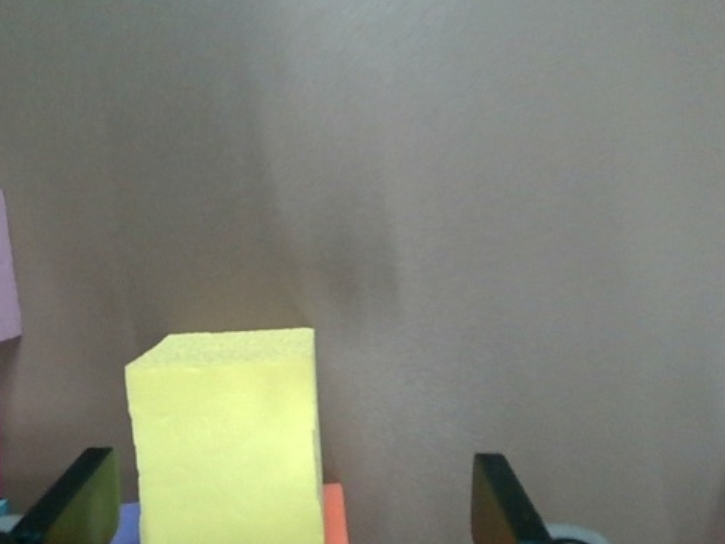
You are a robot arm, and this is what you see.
[request] Not the pixel distance, the real one: how far is the point at (288, 224) from the point at (626, 501) in metres? Tell me briefly.
[reply] 0.185 meters
[request] how far the point at (548, 117) from the point at (263, 45)
Use metres. Tell me briefly.
[reply] Close to 0.121 meters.
[request] What's the camera depth reading for the point at (548, 117) in metres? Tell me briefly.
[reply] I'd estimate 0.251 meters.
[request] How much is the distance from the point at (212, 55) to the point at (665, 345) in metres? Tell me briefly.
[reply] It comes to 0.224 meters.
[request] distance camera the point at (263, 45)
Use metres. Tell me briefly.
[reply] 0.240 meters.
[request] Does the point at (658, 330) fall at a range of less than 0.6 meters from the camera?
[reply] Yes.
